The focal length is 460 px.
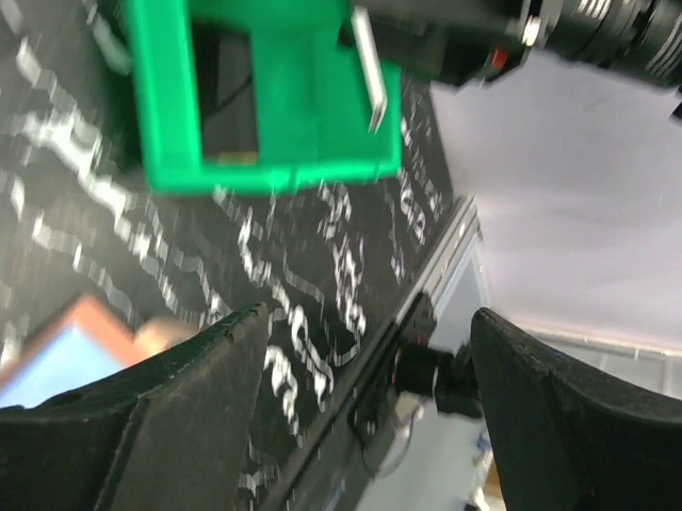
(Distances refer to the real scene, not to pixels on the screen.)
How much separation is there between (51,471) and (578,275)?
2.482 feet

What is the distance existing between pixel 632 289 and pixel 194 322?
0.631m

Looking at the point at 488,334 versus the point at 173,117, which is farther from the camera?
the point at 173,117

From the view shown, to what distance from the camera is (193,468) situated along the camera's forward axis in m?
0.092

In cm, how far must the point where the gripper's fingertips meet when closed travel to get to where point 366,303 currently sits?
34.6

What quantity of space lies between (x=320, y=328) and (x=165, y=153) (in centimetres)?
23.0

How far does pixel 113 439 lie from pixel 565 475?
70 mm

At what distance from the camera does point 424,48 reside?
0.895ft

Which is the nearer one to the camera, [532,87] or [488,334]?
[488,334]

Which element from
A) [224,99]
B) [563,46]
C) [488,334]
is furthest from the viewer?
[224,99]

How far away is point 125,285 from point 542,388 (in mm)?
253

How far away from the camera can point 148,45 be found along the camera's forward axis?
23.7 cm

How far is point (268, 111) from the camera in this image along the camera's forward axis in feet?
1.138

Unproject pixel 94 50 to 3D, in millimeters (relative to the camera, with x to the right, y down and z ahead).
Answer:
(-129, -107, 250)

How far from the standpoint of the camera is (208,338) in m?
0.116

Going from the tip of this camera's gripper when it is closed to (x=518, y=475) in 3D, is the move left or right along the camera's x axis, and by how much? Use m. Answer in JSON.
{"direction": "right", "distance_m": 0.030}

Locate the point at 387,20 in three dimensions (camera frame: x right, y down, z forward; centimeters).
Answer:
(2.7, -13.6, 26.6)

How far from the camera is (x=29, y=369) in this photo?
239 mm

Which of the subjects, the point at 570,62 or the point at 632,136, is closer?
the point at 570,62

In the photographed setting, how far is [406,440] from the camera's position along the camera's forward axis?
602 millimetres

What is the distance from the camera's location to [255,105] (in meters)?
0.333

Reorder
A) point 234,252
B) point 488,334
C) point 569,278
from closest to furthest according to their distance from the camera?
point 488,334, point 234,252, point 569,278

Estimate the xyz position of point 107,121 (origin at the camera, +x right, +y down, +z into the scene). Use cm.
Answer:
(-12.6, -7.3, 25.9)

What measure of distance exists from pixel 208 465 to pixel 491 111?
578 mm

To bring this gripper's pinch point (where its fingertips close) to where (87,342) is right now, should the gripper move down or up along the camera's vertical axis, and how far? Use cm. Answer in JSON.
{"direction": "down", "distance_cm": 2.8}

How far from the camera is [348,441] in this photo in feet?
1.611

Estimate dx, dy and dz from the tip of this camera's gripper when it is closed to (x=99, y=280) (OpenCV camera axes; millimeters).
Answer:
(-142, -5, 115)
